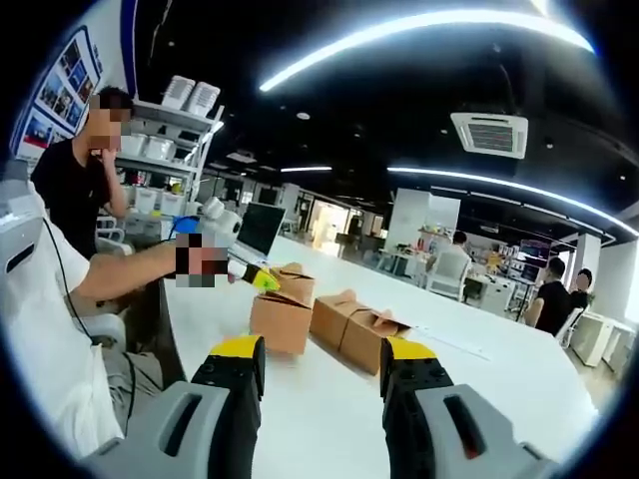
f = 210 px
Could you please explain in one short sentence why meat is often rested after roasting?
Resting helps the meat keep its juices when it is sliced.
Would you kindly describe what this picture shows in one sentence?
A wide-angle view from a gripper shows brown cardboard boxes on a white table in an office-like room, with a person seated at the left using a yellow-tipped tool and other people in the background.
In this photo, does the dark monitor seen at (258, 230) lie less than 2 m from the point the shot was taken from? Format: JSON
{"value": true}
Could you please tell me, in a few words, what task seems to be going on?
Handling small cardboard boxes with grippers
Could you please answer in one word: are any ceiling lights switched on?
Yes
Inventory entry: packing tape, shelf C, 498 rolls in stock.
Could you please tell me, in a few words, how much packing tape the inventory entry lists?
498 rolls
How much farther into the scene does the point at (405, 220) lie than the boxes seen at (361, 332)? Report lengths in meters. Format: JSON
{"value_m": 4.60}
